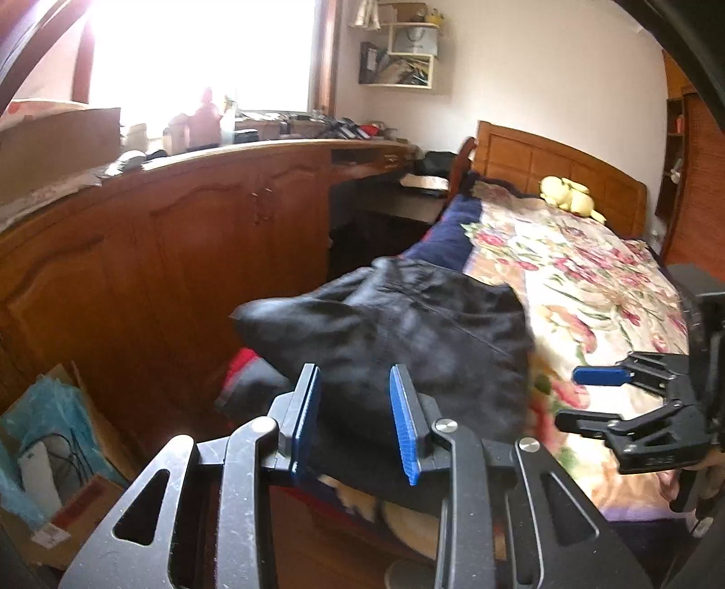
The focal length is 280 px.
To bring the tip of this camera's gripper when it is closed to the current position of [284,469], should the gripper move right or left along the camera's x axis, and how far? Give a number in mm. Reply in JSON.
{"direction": "left", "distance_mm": 19}

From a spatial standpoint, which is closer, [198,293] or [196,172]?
[196,172]

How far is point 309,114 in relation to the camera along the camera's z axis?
129.6 centimetres

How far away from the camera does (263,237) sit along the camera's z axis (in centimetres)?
79.0

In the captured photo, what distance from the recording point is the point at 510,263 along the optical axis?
2.106 ft

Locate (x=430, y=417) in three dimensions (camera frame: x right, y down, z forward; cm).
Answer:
(2.5, 3.6, 8.5)

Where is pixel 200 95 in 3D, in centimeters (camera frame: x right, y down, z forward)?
(-51.4, -69.7, 61.7)

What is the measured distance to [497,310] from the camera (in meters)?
0.32

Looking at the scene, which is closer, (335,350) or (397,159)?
(335,350)

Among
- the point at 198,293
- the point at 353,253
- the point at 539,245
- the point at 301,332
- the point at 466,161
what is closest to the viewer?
the point at 301,332

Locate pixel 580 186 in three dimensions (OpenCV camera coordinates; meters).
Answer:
(1.401, -0.748, 1.203)

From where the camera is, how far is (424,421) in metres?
0.08

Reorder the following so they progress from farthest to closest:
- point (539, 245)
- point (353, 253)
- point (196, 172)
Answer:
1. point (353, 253)
2. point (539, 245)
3. point (196, 172)

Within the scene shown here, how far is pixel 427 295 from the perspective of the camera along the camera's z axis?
30.7 cm

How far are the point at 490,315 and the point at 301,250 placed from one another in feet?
2.63

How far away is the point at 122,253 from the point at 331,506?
0.56m

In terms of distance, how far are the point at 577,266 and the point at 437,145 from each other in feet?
5.01

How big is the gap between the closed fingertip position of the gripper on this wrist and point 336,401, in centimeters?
5.2

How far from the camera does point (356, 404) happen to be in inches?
6.77

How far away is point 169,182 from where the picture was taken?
1.464 ft

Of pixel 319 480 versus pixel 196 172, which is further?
pixel 196 172

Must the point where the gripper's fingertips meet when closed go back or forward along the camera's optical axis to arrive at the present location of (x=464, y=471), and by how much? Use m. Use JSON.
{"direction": "back", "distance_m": 0.072}

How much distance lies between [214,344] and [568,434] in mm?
832

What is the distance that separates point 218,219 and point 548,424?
30.08 inches

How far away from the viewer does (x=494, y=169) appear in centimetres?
158.0

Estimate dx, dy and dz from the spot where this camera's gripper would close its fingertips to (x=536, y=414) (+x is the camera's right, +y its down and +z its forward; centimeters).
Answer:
(21.4, 9.3, 13.3)

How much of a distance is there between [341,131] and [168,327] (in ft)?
4.04
